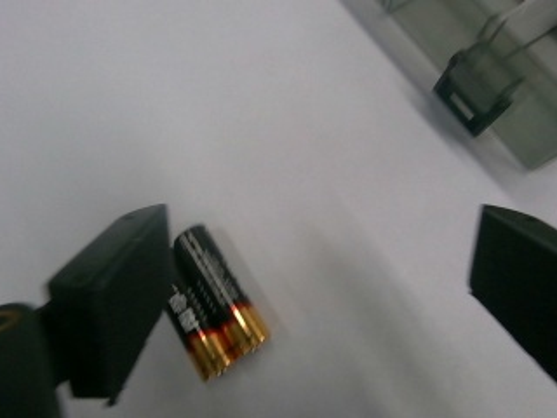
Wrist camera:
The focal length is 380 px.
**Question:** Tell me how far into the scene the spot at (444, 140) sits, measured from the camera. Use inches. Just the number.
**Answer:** 6.2

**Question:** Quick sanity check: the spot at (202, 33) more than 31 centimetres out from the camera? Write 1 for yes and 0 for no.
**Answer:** 0

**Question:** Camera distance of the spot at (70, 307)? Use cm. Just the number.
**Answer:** 6.2

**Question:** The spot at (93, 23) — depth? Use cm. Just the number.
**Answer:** 18.6

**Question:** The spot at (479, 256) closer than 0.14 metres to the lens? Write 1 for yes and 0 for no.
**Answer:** 1

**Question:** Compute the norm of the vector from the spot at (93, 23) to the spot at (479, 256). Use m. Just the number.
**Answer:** 0.197

